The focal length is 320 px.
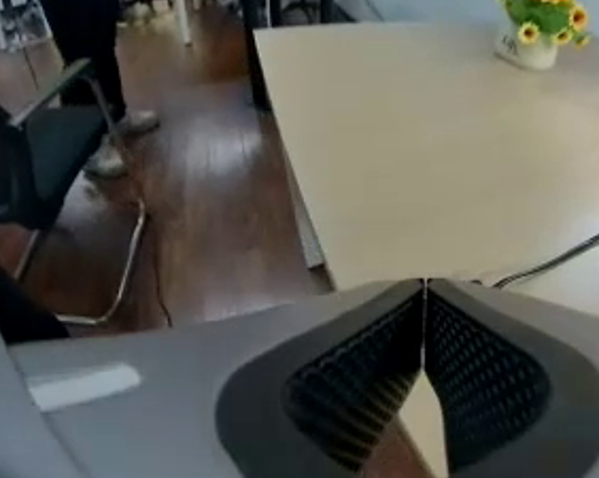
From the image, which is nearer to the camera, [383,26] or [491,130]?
[491,130]

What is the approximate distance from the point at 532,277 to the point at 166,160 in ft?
5.007

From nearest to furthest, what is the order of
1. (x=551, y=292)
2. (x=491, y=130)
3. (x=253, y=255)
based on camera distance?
(x=551, y=292), (x=491, y=130), (x=253, y=255)

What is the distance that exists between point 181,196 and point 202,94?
79.3 centimetres

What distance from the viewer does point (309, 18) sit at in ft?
8.122

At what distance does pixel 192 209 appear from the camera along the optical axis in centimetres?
128.3

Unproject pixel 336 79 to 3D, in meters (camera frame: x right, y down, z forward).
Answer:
(0.040, -0.211, 0.401)

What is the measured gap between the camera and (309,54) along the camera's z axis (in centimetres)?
45.9

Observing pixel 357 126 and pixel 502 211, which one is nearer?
pixel 502 211

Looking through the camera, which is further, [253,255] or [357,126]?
[253,255]

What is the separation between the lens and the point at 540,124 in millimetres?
299

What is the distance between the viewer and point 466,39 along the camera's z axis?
482mm

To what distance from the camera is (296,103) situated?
370 millimetres

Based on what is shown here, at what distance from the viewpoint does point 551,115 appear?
305mm

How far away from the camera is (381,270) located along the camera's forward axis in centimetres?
22.8

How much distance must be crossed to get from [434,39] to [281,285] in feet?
2.699

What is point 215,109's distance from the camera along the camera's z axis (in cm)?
168.4

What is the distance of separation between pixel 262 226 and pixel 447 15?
1.281 metres

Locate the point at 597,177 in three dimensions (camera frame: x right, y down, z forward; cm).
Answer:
(30.3, -4.2, 23.5)

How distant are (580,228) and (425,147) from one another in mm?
172

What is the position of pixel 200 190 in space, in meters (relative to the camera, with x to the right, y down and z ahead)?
(-0.393, -0.177, 1.339)

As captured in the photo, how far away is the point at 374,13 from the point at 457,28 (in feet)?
5.899

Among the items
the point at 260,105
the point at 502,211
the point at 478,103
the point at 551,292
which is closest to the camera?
the point at 551,292
